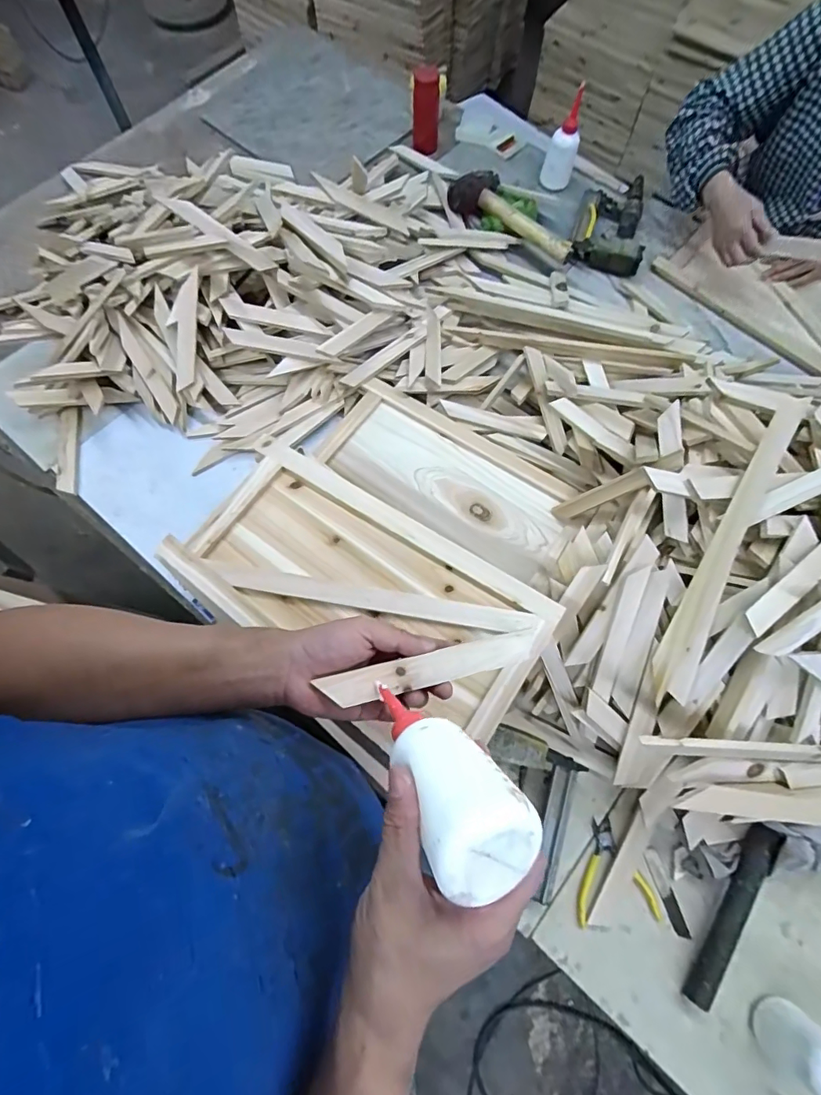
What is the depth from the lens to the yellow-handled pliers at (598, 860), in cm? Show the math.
Opposite edges: (604, 818), (604, 926)
Real span across the line of sight ≈ 13.8 cm
Span in the image = 926 − 818 = 108 px
Focal length ≈ 470 px
Depth = focal length × real span / span in the image = 470 × 13.8 / 108 = 60.1 cm
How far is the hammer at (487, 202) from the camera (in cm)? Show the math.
Opposite edges: (448, 188), (572, 246)
Real span across the line of sight ≈ 27.0 cm
Span in the image = √((572 − 448)² + (246 − 188)²) = 137 px
Depth = focal length × real span / span in the image = 470 × 27.0 / 137 = 92.6 cm
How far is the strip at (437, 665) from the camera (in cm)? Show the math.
Opposite edges: (320, 692), (538, 636)
Real span across the line of sight ≈ 19.3 cm
Span in the image = √((538 − 320)² + (692 − 636)²) = 225 px
Depth = focal length × real span / span in the image = 470 × 19.3 / 225 = 40.3 cm
